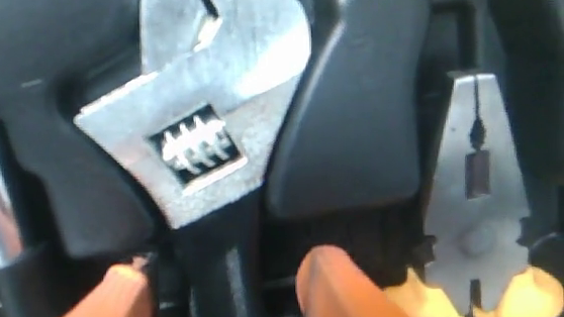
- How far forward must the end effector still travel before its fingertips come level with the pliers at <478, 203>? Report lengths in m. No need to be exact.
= 0.01
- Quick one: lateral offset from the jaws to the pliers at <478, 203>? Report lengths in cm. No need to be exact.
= right 6
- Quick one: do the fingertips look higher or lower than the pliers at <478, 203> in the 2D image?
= lower
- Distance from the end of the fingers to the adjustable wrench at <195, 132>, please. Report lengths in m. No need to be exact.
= 0.04
